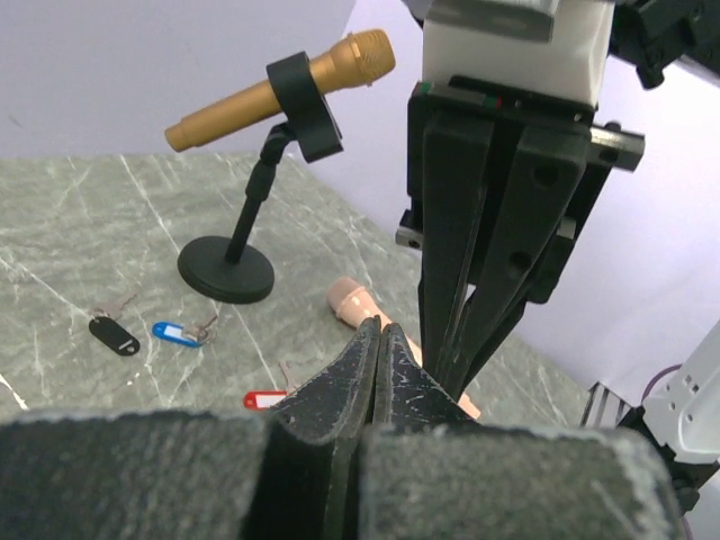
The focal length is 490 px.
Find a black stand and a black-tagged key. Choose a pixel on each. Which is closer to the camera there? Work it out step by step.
Black stand: at (224, 267), depth ≈ 55.7 cm
Black-tagged key: at (108, 331), depth ≈ 42.9 cm
Compare the depths: 42.9 < 55.7
Closer to the camera: black-tagged key
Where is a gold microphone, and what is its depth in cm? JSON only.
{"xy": [357, 62], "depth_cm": 44.4}
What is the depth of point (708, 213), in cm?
66.5
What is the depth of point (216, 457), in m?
0.03
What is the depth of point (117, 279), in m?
0.49
